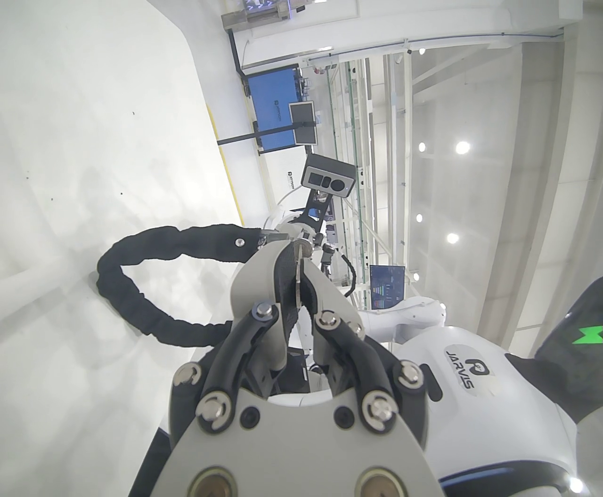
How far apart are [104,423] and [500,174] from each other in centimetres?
461.1

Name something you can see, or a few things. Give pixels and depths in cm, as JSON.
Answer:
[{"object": "key", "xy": [297, 283], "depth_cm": 12.3}]

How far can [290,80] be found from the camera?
11.961 feet

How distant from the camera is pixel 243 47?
3.392 m

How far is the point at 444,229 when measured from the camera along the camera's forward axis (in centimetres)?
436.1

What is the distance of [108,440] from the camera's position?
0.684ft

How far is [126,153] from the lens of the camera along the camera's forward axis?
0.297 meters

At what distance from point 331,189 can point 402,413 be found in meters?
0.266

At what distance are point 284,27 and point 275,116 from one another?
1240 millimetres

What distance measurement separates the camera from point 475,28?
106.70 inches

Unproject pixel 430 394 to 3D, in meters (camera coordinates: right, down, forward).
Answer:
(0.217, 0.223, 0.353)

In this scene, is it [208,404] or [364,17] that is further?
[364,17]

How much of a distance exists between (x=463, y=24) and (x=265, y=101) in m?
3.065

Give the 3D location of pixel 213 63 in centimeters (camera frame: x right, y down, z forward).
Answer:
(-105.0, -242.1, 267.8)

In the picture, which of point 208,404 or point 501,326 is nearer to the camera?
point 208,404

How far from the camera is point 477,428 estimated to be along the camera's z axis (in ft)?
0.955

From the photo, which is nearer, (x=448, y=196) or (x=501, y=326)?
(x=501, y=326)

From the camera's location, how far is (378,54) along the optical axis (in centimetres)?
322.1
